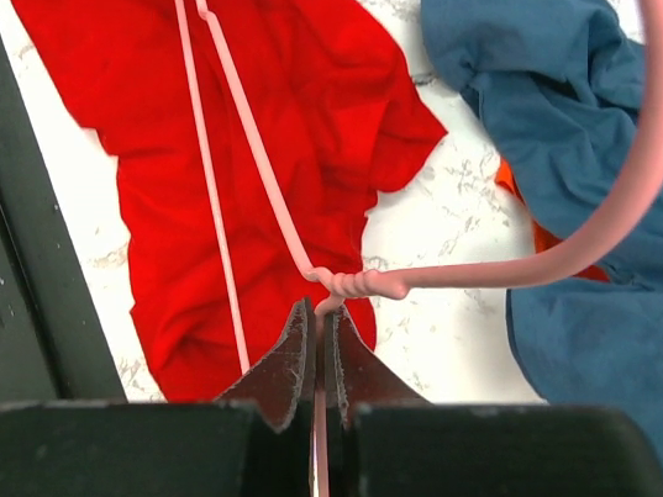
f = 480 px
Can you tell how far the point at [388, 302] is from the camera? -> 39.9 cm
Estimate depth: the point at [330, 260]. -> 31.7 cm
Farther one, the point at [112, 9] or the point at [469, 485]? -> the point at [112, 9]
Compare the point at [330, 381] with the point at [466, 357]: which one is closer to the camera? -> the point at [330, 381]
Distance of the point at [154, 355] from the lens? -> 28.9 cm
